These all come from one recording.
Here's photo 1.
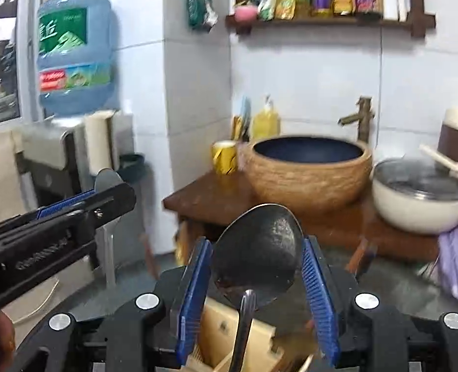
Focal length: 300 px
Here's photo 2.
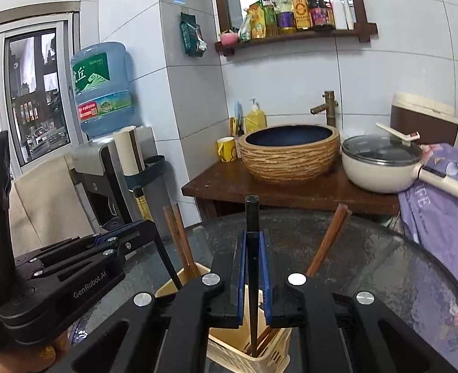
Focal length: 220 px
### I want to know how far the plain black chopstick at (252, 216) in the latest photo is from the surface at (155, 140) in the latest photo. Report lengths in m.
~0.928 metres

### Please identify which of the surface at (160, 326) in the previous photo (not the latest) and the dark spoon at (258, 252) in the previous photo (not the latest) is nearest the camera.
Closer: the surface at (160, 326) in the previous photo (not the latest)

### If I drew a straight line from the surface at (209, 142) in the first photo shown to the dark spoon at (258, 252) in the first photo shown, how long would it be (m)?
roughly 1.025 metres

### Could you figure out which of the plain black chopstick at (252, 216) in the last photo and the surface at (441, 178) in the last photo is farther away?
The surface at (441, 178) in the last photo, it's more distant.

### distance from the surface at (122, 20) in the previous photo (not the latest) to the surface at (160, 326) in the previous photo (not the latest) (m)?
It comes to 1.050 metres.

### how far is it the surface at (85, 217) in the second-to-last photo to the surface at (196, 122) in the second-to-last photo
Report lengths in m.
Roughly 0.952 metres in a straight line.

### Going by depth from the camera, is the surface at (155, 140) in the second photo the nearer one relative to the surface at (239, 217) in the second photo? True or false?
false

